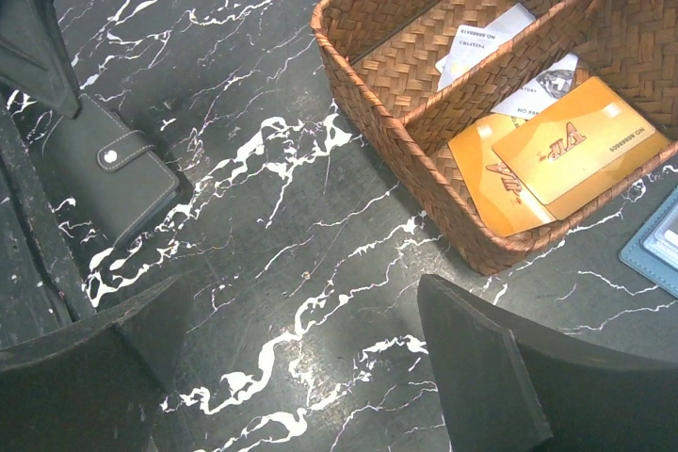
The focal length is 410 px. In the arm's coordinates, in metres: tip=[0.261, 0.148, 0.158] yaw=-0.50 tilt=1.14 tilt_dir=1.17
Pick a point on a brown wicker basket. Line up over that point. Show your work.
Brown wicker basket: at (637, 40)
Spot straight below the gripper: (349, 307)
Error right in the image ≈ 0.182 m
Error up in the image ≈ 0.147 m
Image right, in the arm's axes = (cos(yaw), sin(yaw)) = (cos(-0.50), sin(-0.50)) = (0.878, -0.479)
Image up, in the arm's axes = (-sin(yaw), cos(yaw)) = (0.479, 0.878)
Move = error right * image right + error up * image up = 0.182 * (0.878, -0.479) + 0.147 * (0.479, 0.878) = (0.230, 0.042) m
Target = tip + move = (0.261, 0.148) + (0.230, 0.042) = (0.491, 0.190) m
Distance to move = sqrt(0.230^2 + 0.042^2) = 0.234 m
Lined up to begin with (within 0.02 m)? 0.234 >= 0.02, so no
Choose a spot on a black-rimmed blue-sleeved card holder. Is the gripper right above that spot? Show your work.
Black-rimmed blue-sleeved card holder: at (665, 251)
Spot straight below the gripper: (349, 307)
Error right in the image ≈ 0.192 m
Error up in the image ≈ 0.028 m
Image right, in the arm's axes = (cos(yaw), sin(yaw)) = (cos(-0.50), sin(-0.50)) = (0.878, -0.479)
Image up, in the arm's axes = (-sin(yaw), cos(yaw)) = (0.479, 0.878)
Move = error right * image right + error up * image up = 0.192 * (0.878, -0.479) + 0.028 * (0.479, 0.878) = (0.182, -0.067) m
Target = tip + move = (0.261, 0.148) + (0.182, -0.067) = (0.443, 0.081) m
Distance to move = sqrt(0.182^2 + (-0.067)^2) = 0.194 m
Lined up (within 0.02 m)? 0.194 >= 0.02, so no
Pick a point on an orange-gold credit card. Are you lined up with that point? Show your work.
Orange-gold credit card: at (582, 134)
Spot straight below the gripper: (349, 307)
Error right in the image ≈ 0.161 m
Error up in the image ≈ 0.108 m
Image right, in the arm's axes = (cos(yaw), sin(yaw)) = (cos(-0.50), sin(-0.50)) = (0.878, -0.479)
Image up, in the arm's axes = (-sin(yaw), cos(yaw)) = (0.479, 0.878)
Move = error right * image right + error up * image up = 0.161 * (0.878, -0.479) + 0.108 * (0.479, 0.878) = (0.193, 0.018) m
Target = tip + move = (0.261, 0.148) + (0.193, 0.018) = (0.454, 0.166) m
Distance to move = sqrt(0.193^2 + 0.018^2) = 0.194 m
Lined up (within 0.02 m)? 0.194 >= 0.02, so no
